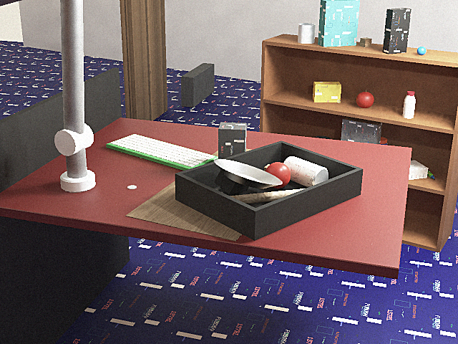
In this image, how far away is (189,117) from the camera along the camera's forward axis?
4.44 m

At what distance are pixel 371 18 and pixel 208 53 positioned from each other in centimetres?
151.1

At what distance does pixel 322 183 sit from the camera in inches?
62.30

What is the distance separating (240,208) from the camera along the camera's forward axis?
146.8 centimetres

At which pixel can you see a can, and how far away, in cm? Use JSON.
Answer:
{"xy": [305, 172], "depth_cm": 170.9}

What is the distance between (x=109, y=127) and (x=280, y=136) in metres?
0.61

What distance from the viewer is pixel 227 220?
1.52 meters

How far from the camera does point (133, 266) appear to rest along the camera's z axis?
99.91 inches

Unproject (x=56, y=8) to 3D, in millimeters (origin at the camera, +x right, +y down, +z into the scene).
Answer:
(-1733, -1639, 6351)

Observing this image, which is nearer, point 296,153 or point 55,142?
point 55,142

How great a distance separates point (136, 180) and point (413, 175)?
1379 millimetres

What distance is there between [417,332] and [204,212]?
1.01m

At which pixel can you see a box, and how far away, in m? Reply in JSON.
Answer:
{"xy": [231, 139], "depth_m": 1.819}

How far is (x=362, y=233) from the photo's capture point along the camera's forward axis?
59.15 inches

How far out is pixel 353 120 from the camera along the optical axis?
2725 millimetres

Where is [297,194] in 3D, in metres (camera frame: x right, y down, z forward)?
(0.165, 0.054, 1.520)

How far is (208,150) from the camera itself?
2.02 metres

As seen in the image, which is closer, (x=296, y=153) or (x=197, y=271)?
(x=296, y=153)

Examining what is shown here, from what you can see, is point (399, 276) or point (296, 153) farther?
point (399, 276)
